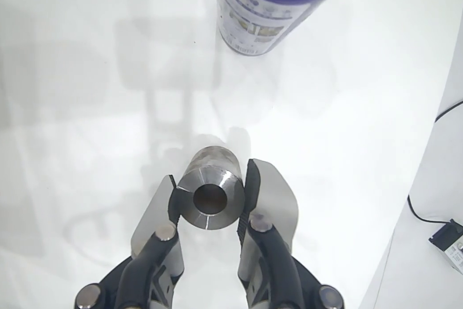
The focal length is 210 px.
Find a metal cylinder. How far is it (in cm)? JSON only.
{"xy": [210, 197], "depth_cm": 10.8}
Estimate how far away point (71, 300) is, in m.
0.211
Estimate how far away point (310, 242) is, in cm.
18.0
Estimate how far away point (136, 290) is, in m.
0.065
